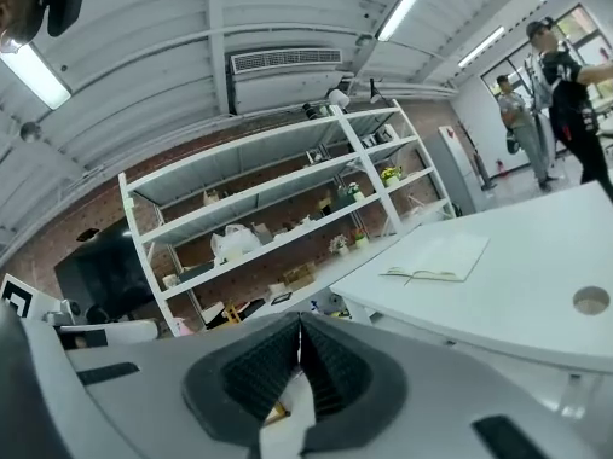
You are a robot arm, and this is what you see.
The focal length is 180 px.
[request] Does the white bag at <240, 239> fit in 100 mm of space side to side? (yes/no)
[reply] No
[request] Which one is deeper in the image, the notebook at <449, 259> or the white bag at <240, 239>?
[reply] white bag
